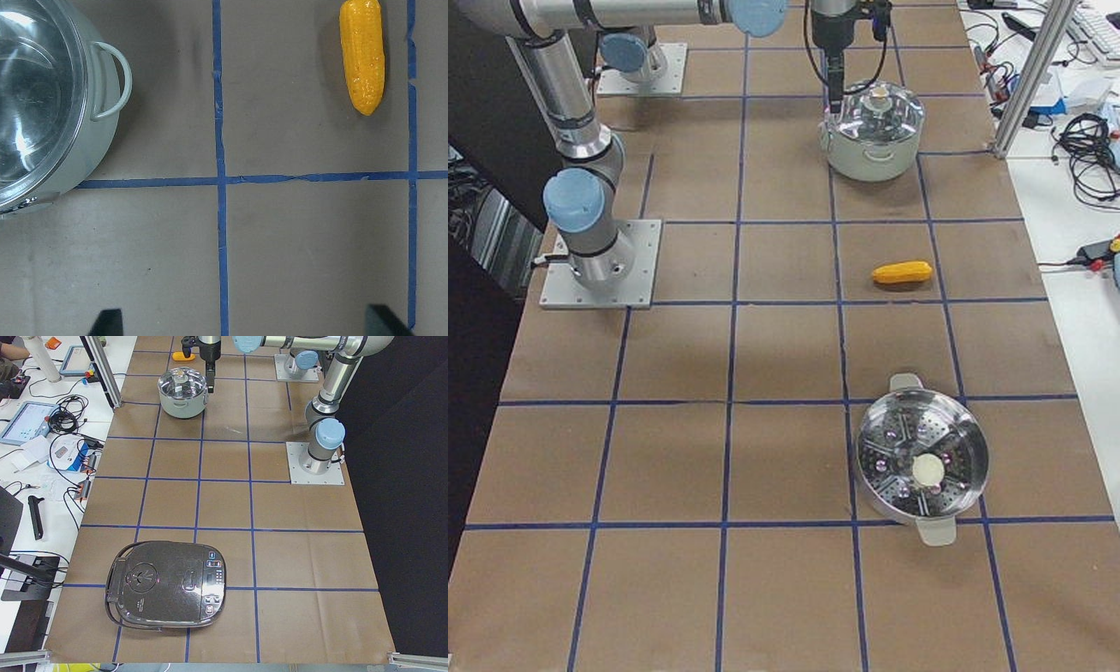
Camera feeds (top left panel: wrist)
Question: From the fingertips, how far forward (along the gripper axis) is the corn at (362, 52)?
Answer: Close to 0.303 m.

Question: From the wrist camera view, is the corn at (362, 52) on the gripper's left side? Reply YES or NO.
Answer: NO.

